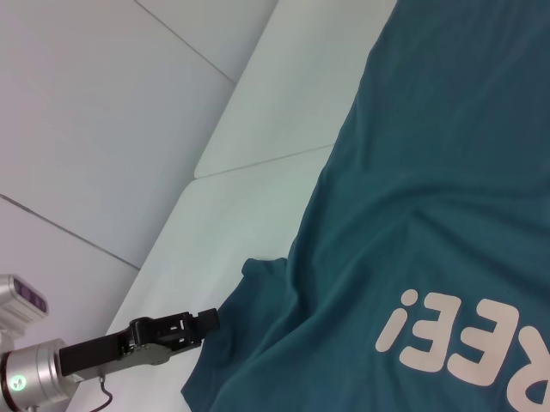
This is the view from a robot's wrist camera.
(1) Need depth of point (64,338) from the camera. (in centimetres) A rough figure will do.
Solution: It's 79 centimetres away.
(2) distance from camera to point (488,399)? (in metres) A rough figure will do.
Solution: Roughly 0.30 metres.
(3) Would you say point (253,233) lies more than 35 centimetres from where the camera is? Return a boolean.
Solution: true
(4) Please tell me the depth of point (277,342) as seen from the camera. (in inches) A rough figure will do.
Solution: Roughly 18 inches from the viewpoint.
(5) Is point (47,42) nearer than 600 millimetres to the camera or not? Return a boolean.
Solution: false
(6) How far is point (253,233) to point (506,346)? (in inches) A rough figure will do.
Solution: Just about 14 inches.
